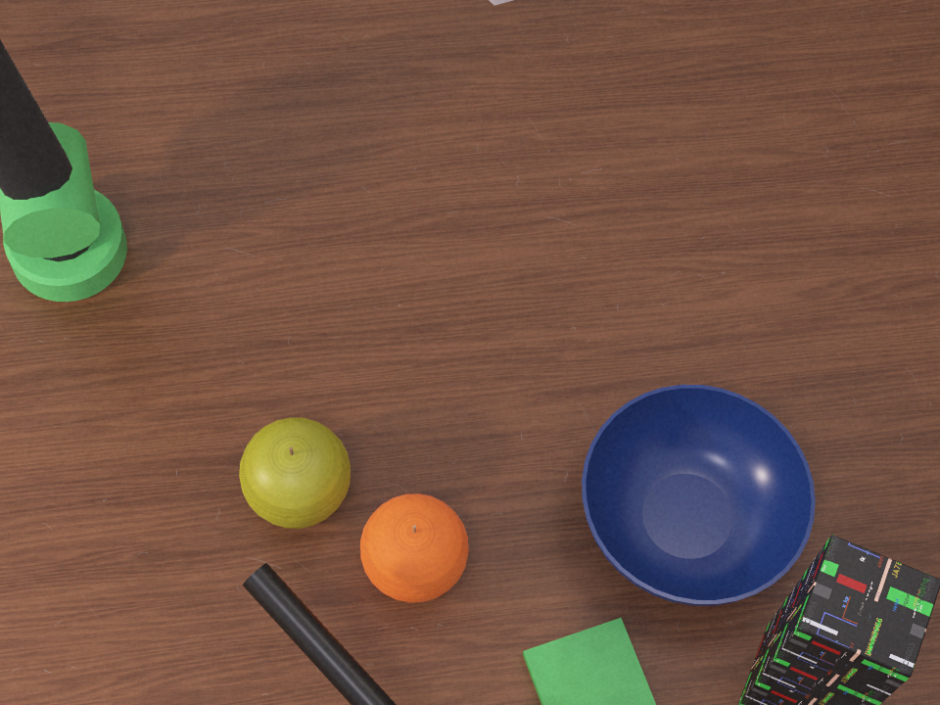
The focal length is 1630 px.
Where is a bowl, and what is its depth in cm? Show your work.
Pixel: (697, 494)
Edges: (583, 495), (814, 495)
Apparent size = 814 − 583 = 231 px
True size ≈ 16.8 cm
Distance = focal length × true size ÷ apparent size = 1630 × 16.8 ÷ 231 = 118.5 cm
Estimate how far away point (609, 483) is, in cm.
122.2
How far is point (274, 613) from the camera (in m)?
1.070
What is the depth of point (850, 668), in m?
1.005
